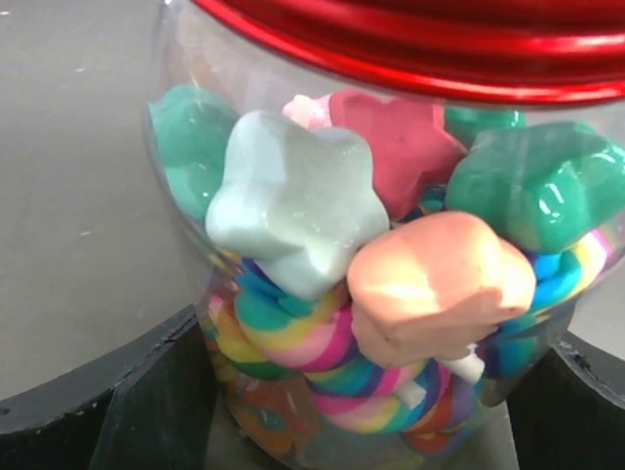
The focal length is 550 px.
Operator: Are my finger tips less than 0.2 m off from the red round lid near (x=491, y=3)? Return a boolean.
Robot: True
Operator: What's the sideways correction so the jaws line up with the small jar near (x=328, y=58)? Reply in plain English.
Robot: 0.003 m to the left, approximately.
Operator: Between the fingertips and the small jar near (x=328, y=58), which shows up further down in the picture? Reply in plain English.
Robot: In the picture, the fingertips appear further down.
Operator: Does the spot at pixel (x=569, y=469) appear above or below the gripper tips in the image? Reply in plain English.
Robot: The spot at pixel (x=569, y=469) appears below the gripper tips in the image.
